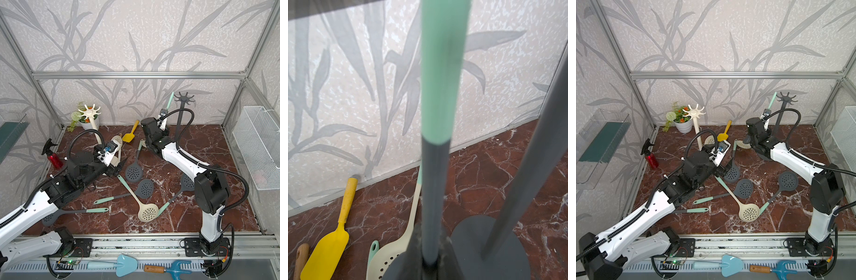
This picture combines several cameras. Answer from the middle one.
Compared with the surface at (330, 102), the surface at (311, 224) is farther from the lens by 2.6 in.
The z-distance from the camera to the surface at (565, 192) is 13.7 in.
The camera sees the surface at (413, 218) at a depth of 13.5 in.
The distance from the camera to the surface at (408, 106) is 14.8 in.
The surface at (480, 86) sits 16.1 in from the camera.
